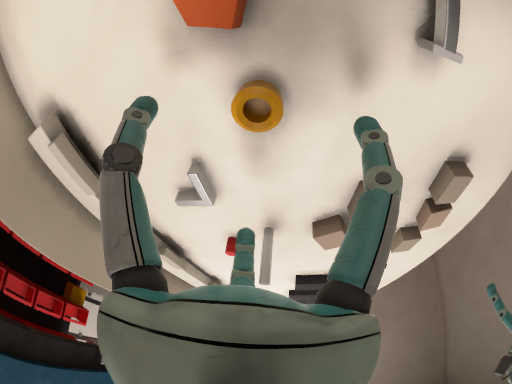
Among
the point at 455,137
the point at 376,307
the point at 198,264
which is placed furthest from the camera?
the point at 376,307

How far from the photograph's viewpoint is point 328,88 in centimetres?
12.9

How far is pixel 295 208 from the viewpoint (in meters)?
0.256

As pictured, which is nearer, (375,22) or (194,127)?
(375,22)

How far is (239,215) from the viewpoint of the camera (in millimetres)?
284

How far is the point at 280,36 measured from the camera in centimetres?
10.3

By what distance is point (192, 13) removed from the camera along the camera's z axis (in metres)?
0.072

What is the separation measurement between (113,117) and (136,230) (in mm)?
188

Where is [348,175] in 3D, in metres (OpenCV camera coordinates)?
(0.103, -0.018, 0.199)

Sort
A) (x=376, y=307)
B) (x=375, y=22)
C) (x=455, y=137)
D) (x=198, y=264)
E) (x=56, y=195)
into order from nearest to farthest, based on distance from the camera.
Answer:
1. (x=375, y=22)
2. (x=455, y=137)
3. (x=56, y=195)
4. (x=198, y=264)
5. (x=376, y=307)

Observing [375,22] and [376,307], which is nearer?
[375,22]

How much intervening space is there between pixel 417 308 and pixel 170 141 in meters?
3.543

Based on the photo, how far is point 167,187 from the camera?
0.249 m

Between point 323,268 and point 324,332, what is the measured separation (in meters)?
0.482

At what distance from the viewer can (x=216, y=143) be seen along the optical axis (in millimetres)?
185

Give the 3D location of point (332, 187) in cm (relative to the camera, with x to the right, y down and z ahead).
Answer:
(9.1, -0.5, 21.7)

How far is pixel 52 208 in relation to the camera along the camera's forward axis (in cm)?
20.7

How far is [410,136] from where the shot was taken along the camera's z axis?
145 mm

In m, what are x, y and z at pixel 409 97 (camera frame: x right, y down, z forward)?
(0.134, -0.082, 0.116)

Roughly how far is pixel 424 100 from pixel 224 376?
0.697 feet

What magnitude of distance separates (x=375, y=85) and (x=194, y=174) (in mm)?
191

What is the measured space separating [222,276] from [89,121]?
58.3cm
